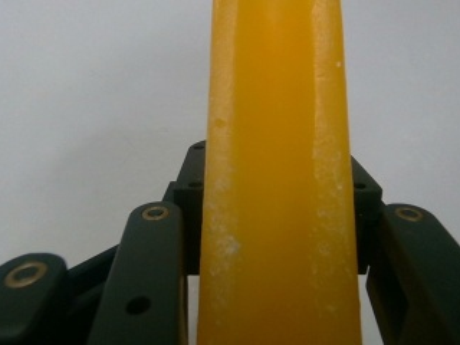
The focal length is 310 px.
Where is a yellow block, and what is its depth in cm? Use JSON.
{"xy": [279, 291], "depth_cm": 6.6}
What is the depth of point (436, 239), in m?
0.067
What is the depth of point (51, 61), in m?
0.178
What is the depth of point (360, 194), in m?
0.083
